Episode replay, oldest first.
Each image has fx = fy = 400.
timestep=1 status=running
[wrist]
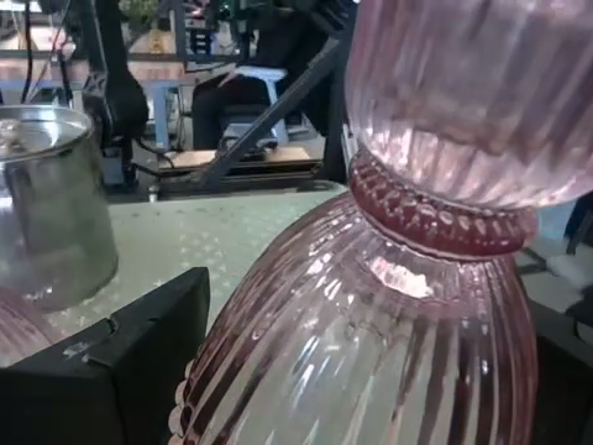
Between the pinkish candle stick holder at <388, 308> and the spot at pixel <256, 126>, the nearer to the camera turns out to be the pinkish candle stick holder at <388, 308>.
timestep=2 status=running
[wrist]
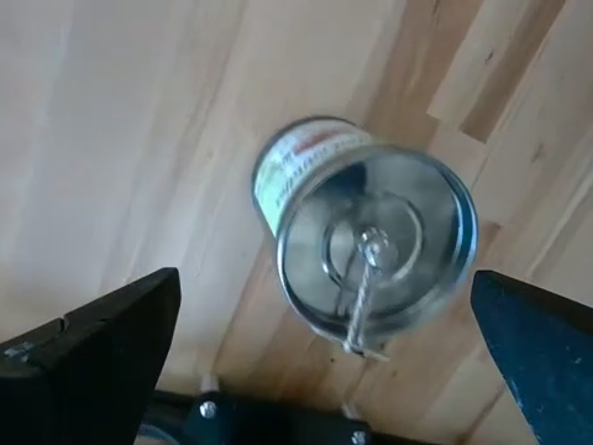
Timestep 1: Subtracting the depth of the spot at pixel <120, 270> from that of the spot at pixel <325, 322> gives -7.2 inches.
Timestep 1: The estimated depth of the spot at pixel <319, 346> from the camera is 2.6 inches.
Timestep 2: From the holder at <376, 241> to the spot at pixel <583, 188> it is 7.8 inches.
